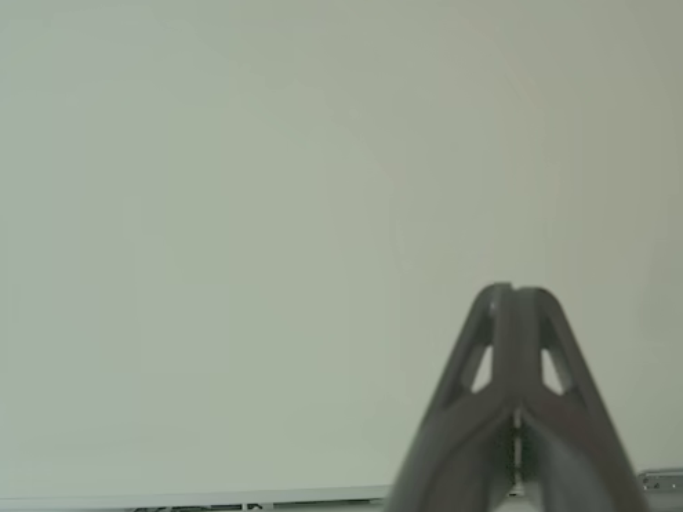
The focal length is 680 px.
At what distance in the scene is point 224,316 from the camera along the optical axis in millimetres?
775

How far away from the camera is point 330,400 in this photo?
83.4 cm

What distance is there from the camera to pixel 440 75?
0.611m

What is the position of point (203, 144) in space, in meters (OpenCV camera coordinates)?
(-0.124, -0.103, 0.670)

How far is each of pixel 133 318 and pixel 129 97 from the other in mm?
248

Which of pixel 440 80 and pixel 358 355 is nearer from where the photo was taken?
pixel 440 80

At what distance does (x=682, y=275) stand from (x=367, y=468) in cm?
46.8

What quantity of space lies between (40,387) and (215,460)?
0.216m

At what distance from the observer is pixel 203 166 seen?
682 millimetres

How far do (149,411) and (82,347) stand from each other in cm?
11.2

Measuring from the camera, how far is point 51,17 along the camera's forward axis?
61.9 centimetres

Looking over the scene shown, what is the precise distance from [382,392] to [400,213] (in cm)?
24.6

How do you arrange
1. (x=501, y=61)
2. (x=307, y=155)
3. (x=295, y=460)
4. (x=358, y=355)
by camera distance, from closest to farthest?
(x=501, y=61)
(x=307, y=155)
(x=358, y=355)
(x=295, y=460)

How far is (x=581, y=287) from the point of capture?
2.349ft

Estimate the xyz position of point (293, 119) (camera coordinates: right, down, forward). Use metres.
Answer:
(-0.042, -0.125, 0.650)

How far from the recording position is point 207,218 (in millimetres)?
712

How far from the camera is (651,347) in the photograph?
0.751 meters

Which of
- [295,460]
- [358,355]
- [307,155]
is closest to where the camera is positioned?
[307,155]

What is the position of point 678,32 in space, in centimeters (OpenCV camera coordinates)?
(29.7, -20.1, 55.6)

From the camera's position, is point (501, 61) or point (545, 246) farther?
point (545, 246)

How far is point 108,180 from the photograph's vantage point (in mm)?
695

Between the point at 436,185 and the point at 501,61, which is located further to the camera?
the point at 436,185

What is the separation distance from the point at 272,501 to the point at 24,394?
324mm
